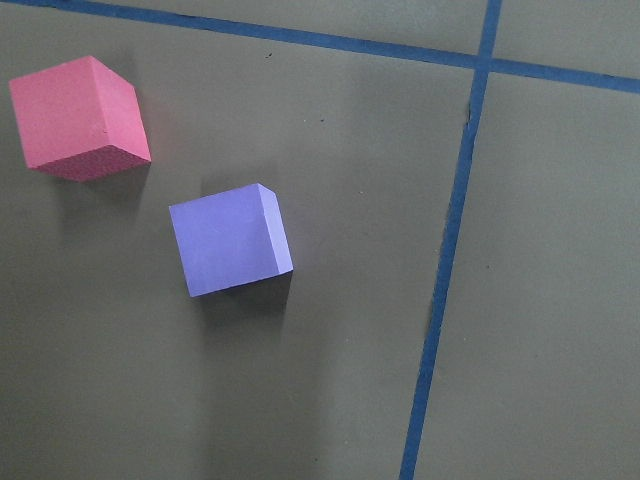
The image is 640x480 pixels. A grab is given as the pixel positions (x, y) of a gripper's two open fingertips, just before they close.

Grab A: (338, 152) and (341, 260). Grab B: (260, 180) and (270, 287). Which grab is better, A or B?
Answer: B

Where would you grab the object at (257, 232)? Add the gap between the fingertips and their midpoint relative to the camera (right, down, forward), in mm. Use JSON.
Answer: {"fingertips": [[176, 257], [297, 225]], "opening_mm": 88, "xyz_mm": [-58, 2, 318]}

